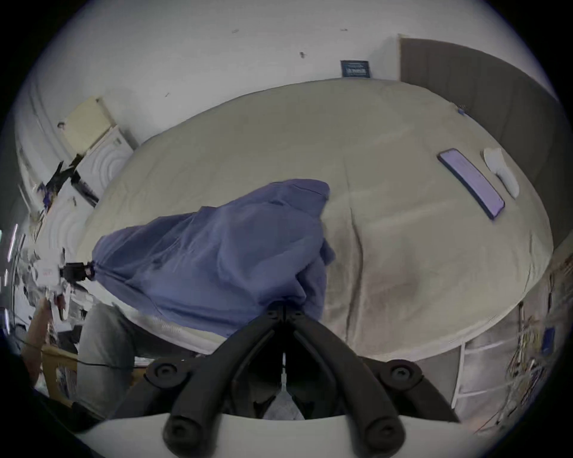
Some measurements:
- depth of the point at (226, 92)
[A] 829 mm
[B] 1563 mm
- A
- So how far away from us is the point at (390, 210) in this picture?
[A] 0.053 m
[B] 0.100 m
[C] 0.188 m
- C
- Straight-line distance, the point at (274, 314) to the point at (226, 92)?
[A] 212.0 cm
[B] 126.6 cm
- B
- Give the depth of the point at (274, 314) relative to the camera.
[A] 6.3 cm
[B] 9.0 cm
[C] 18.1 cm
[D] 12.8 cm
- B
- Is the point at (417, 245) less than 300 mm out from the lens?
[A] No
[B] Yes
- B
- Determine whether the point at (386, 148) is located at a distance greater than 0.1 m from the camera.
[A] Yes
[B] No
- A
